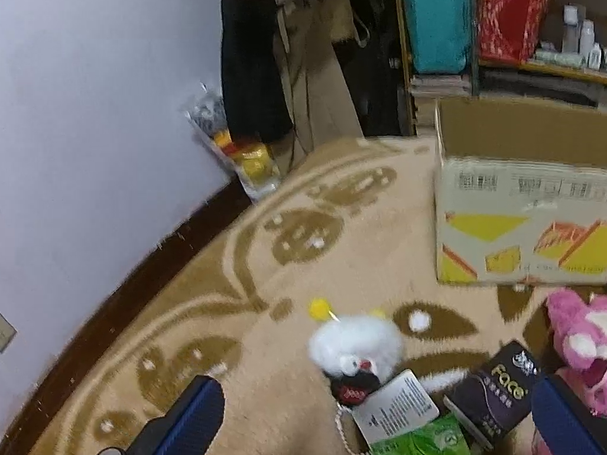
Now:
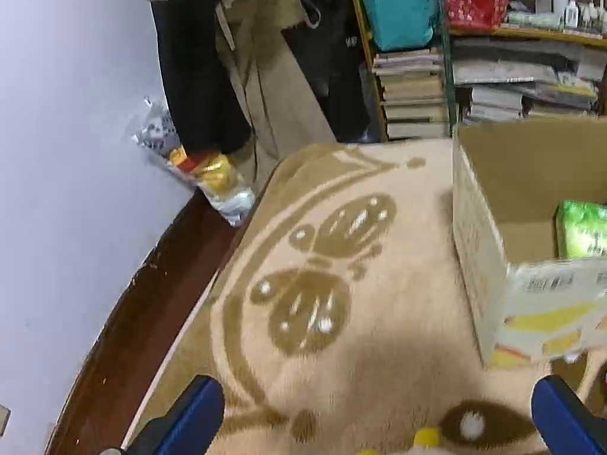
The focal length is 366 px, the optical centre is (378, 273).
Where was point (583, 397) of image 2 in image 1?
[524, 323]
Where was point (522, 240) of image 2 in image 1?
hidden
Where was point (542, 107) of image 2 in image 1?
hidden
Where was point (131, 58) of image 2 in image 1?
[195, 45]
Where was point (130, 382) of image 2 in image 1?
hidden
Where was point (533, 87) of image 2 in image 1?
hidden
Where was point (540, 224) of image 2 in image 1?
hidden
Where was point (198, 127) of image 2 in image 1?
[245, 115]
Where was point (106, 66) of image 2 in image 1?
[172, 47]
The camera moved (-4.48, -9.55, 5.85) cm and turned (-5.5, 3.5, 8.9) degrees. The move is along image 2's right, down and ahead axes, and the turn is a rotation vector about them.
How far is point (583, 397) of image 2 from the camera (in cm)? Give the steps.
Match in image 1: (524, 323)
Lens distortion: too large to triangulate
Depth ≈ 22.0 cm
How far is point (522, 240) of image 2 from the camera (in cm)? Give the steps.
Match in image 1: hidden, so can't triangulate
Depth ≈ 30.8 cm
